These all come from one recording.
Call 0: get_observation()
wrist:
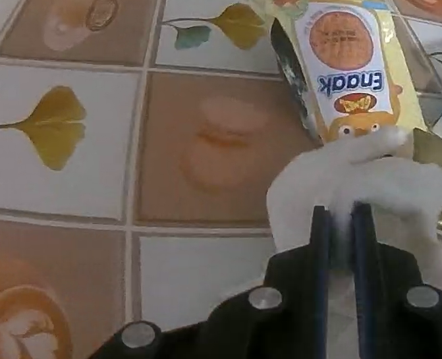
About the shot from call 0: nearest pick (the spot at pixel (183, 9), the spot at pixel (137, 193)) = The spot at pixel (137, 193).
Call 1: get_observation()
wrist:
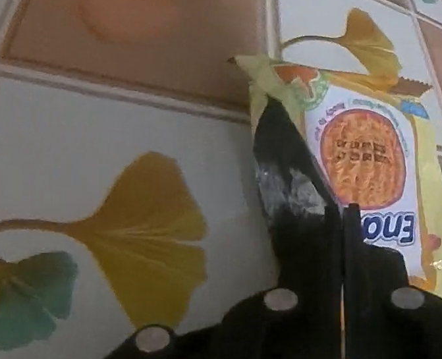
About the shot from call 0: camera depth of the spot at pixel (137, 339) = 72 mm.
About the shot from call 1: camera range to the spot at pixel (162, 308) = 108 mm.
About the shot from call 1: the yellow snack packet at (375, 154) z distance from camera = 138 mm.
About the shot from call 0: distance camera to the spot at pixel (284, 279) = 85 mm.
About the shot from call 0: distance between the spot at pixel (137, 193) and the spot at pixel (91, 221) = 25 mm.
